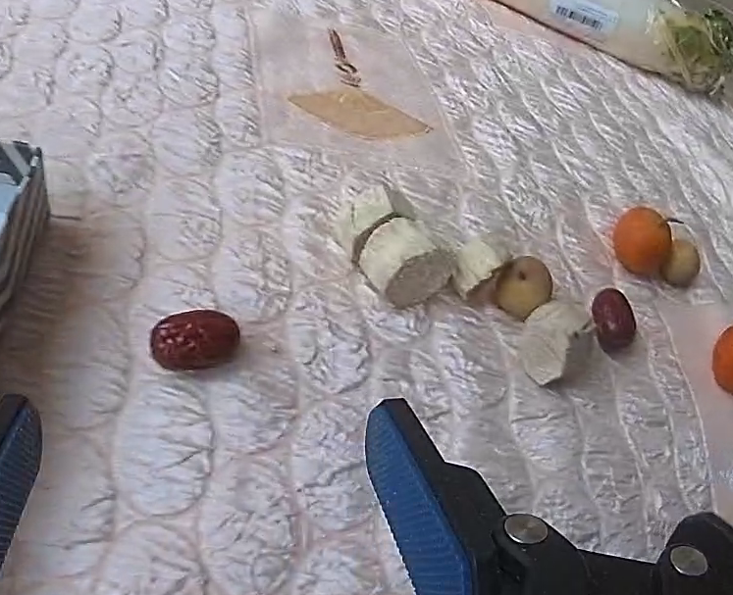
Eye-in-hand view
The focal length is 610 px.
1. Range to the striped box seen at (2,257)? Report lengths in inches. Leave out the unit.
6.2
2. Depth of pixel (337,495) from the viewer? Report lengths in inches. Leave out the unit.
7.2
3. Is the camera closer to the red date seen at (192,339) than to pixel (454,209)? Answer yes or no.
yes
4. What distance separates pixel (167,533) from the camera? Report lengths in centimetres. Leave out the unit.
15.8
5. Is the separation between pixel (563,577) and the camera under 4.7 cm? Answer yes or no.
no
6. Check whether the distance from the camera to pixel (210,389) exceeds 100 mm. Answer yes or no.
yes
